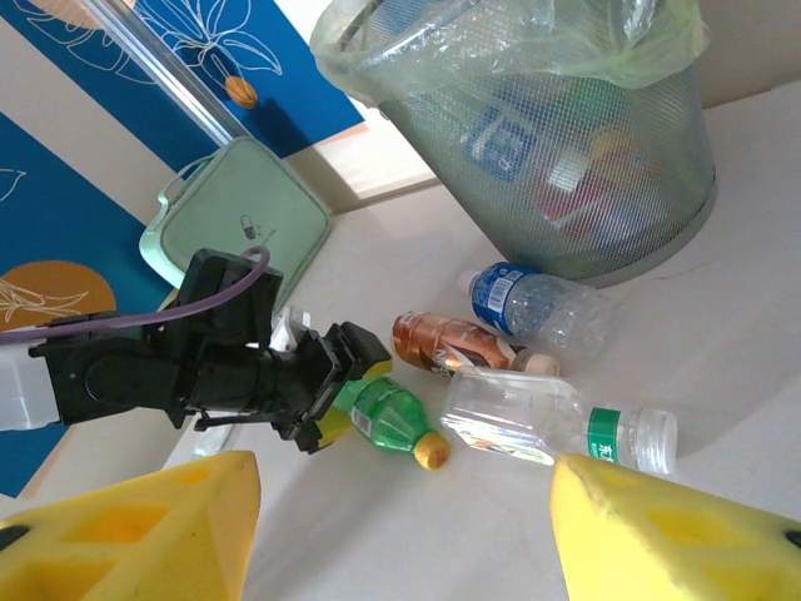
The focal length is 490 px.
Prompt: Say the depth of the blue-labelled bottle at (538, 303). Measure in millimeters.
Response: I'd say 416 millimeters.

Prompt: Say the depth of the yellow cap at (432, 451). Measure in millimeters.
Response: I'd say 424 millimeters.

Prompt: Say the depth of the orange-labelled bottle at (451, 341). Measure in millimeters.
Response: I'd say 452 millimeters.

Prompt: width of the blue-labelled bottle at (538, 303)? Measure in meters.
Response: 0.063 meters or so.

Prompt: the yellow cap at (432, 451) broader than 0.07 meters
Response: No

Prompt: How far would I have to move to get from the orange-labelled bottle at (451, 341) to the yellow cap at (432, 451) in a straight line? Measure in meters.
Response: Looks like 0.099 meters.

